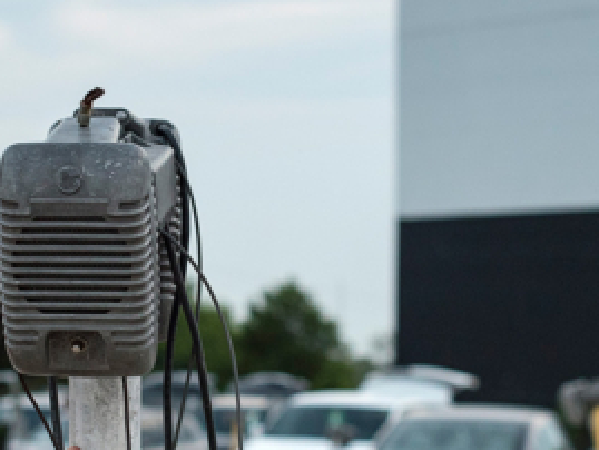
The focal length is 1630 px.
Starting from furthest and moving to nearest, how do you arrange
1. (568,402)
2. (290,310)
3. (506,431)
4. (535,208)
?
(290,310) > (535,208) > (506,431) > (568,402)

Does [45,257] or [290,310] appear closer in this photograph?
[45,257]

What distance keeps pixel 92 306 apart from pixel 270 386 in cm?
2680

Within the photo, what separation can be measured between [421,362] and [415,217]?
422 centimetres

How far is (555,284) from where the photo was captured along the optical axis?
4516 centimetres

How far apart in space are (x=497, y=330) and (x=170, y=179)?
44094 millimetres

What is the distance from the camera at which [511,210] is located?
46.3 meters

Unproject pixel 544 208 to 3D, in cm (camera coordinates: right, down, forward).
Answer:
(677, -46, 4588)

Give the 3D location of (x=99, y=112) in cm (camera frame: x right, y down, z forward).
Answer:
(-25, -14, 206)

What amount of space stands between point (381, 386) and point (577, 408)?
1503cm

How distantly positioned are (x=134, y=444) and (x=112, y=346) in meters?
0.25

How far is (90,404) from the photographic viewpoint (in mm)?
2066

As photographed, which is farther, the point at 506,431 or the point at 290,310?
the point at 290,310

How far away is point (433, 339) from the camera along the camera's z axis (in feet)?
153

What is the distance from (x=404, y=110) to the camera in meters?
48.4

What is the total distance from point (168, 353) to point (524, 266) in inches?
1733

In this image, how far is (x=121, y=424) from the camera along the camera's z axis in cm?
208

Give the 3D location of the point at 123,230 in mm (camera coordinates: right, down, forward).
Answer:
(-201, 6, 1855)

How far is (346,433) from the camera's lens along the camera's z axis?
17.0 metres

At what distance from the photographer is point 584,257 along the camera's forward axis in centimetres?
4498

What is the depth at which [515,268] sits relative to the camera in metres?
45.9

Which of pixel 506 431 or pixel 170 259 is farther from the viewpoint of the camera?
pixel 506 431

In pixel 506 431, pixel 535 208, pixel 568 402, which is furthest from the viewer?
pixel 535 208
